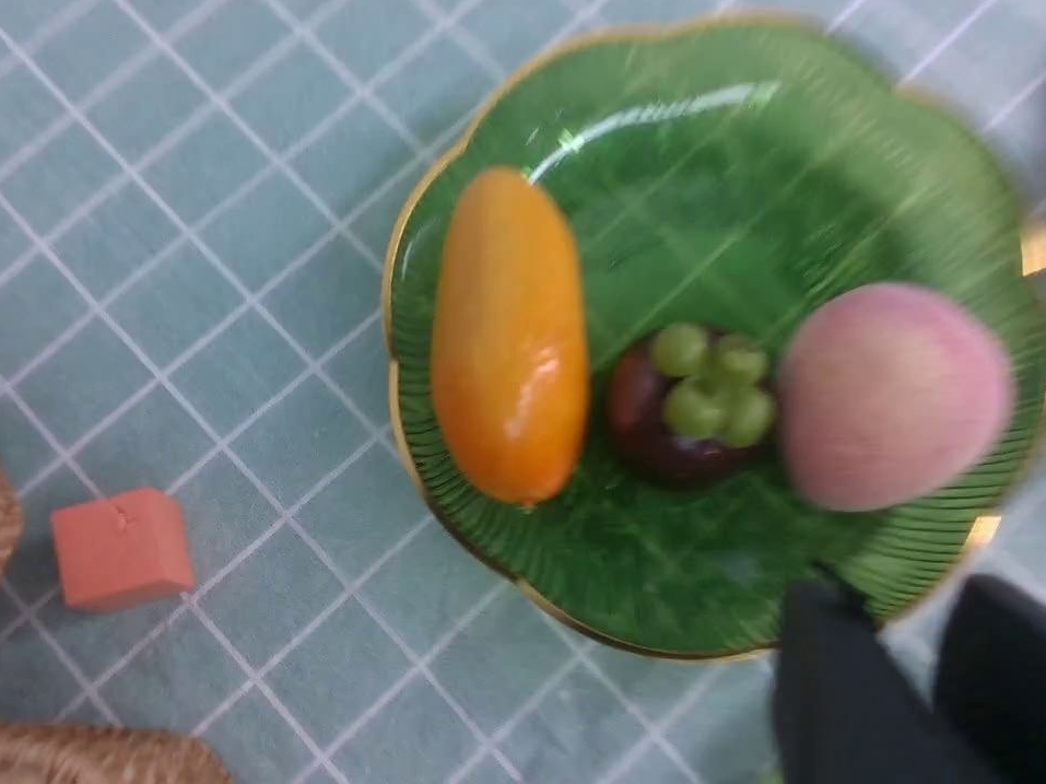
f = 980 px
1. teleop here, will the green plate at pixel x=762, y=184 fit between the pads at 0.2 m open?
no
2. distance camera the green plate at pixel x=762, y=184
42.0 cm, roughly.
